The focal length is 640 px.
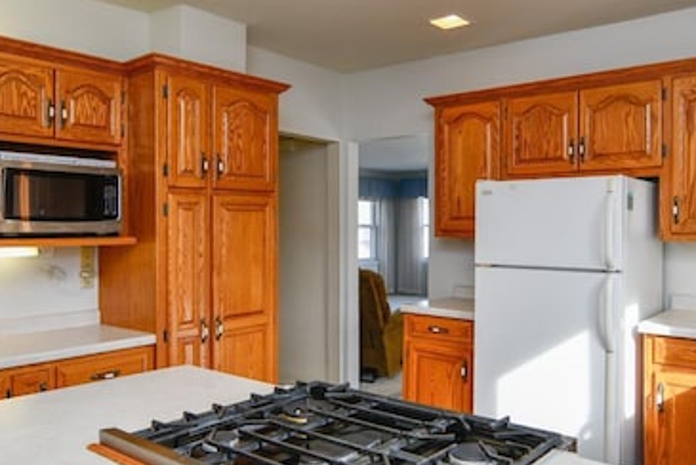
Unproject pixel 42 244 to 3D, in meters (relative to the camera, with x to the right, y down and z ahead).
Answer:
(-1.30, 0.05, 2.78)

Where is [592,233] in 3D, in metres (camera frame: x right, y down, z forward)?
(1.11, 0.00, 2.88)

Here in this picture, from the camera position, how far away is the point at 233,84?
3294 millimetres

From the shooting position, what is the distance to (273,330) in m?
3.53

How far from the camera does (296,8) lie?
339 centimetres

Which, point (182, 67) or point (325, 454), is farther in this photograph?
point (182, 67)

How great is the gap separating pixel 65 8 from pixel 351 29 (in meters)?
1.50

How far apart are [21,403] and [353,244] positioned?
326 cm

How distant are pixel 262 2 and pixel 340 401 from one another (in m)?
2.37

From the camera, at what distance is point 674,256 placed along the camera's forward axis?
11.0ft

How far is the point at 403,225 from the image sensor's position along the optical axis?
11.6 m

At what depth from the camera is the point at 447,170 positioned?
3.80 meters

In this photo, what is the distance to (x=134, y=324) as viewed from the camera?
10.2 feet

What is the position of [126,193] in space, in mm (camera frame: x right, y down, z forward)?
(-1071, -189, 3152)

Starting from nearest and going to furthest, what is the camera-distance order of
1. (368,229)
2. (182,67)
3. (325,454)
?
(325,454) < (182,67) < (368,229)

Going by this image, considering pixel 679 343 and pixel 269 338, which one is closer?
pixel 679 343

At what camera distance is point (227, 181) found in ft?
10.7

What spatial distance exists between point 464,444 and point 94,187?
2303 mm

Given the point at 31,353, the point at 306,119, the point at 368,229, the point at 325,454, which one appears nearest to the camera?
the point at 325,454

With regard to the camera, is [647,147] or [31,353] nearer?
[31,353]

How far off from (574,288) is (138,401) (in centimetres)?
203

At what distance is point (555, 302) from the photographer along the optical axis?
2979 mm

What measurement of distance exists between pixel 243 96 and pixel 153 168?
64cm
